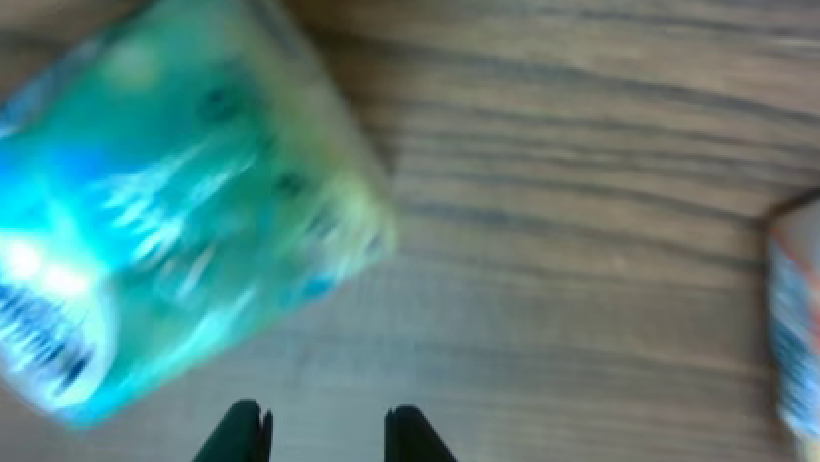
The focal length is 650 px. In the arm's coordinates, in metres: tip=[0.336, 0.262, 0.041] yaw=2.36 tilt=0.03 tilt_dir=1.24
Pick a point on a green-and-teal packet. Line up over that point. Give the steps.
Green-and-teal packet: pixel (155, 205)
Where the gripper would land: (342, 272)
Offset right in the picture ≈ -0.025 m
Offset up in the picture ≈ 0.034 m
Picture right, in the arm's axes = (cos(yaw), sin(yaw)) = (cos(2.36), sin(2.36)) = (-0.710, 0.704)
Picture up, in the arm's axes = (-sin(yaw), cos(yaw)) = (-0.704, -0.710)
Move = offset right × picture right + offset up × picture up = -0.025 × (-0.710, 0.704) + 0.034 × (-0.704, -0.710) = (-0.006, -0.042) m
New position = tip + move = (0.336, 0.262) + (-0.006, -0.042) = (0.330, 0.220) m
Length of the move = √((-0.006)² + (-0.042)²) = 0.042 m
Lined up to begin with (within 0.02 m)? 0.042 ≥ 0.02, so no
